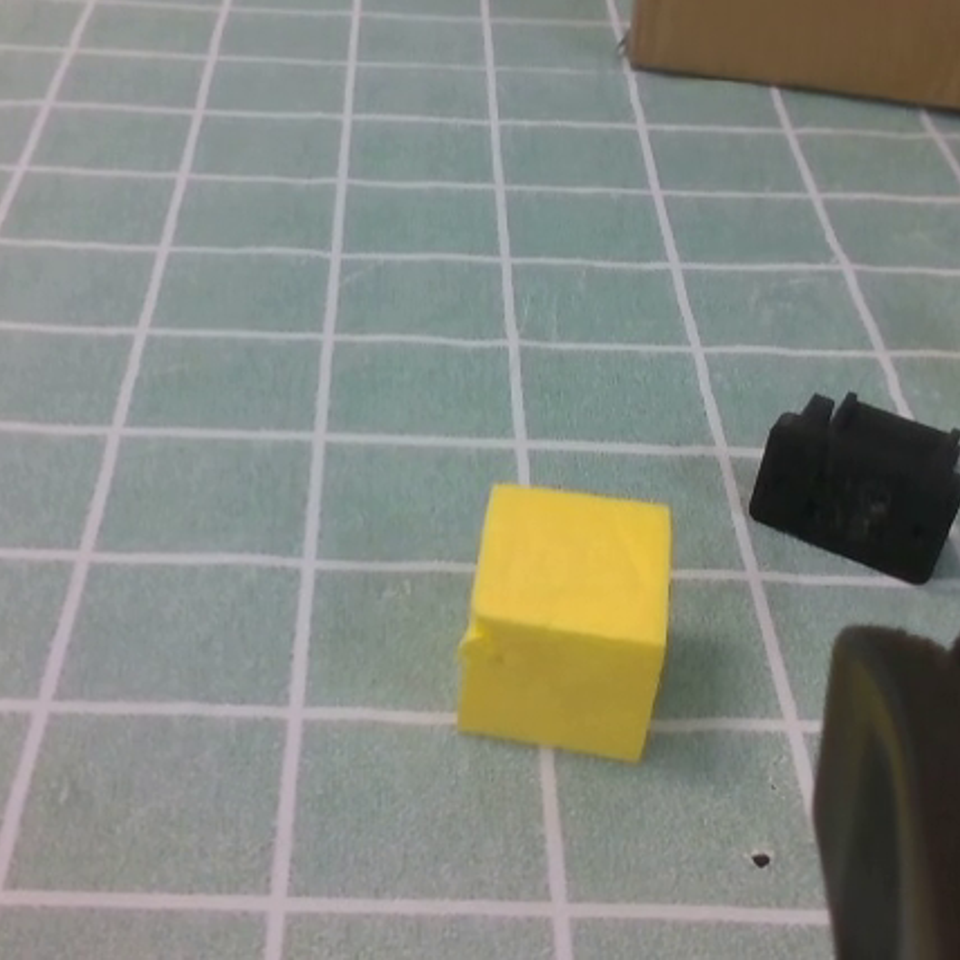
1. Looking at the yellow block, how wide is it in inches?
1.4 inches
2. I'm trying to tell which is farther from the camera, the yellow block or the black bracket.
the black bracket
